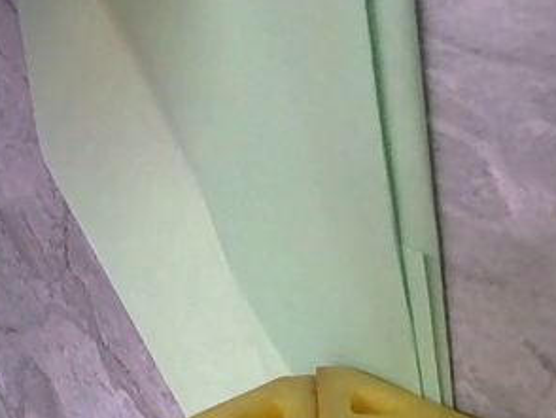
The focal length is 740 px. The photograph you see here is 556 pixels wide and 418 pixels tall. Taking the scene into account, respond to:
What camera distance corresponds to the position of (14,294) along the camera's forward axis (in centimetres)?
19.0

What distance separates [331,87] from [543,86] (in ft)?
0.078

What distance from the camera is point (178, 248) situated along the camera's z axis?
11.7cm

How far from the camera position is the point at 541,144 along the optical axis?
0.211 feet

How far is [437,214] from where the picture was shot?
0.076 metres

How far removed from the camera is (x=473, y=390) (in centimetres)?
7.9

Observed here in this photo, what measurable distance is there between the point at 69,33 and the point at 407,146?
2.97 inches

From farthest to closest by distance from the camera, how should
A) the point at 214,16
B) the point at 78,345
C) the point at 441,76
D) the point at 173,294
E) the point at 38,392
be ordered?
the point at 38,392 > the point at 78,345 > the point at 173,294 > the point at 214,16 > the point at 441,76

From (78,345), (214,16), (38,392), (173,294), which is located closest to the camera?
(214,16)

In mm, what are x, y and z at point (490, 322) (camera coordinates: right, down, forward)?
(21, 11, 75)

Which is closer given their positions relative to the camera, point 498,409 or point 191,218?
point 498,409

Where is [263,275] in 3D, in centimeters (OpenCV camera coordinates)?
(-0.2, 0.9, 10.0)

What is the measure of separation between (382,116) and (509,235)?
0.017 meters

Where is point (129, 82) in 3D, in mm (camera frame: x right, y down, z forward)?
(-23, -20, 114)

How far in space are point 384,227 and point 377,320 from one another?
0.012 meters

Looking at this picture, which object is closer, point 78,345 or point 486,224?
point 486,224

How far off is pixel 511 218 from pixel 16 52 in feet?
0.373

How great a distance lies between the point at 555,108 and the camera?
6.2 cm

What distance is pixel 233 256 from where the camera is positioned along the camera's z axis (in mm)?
104

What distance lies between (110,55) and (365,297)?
0.060m

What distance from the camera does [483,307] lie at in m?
0.075

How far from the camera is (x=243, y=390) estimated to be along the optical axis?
0.114 metres

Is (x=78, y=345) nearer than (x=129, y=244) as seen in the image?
No
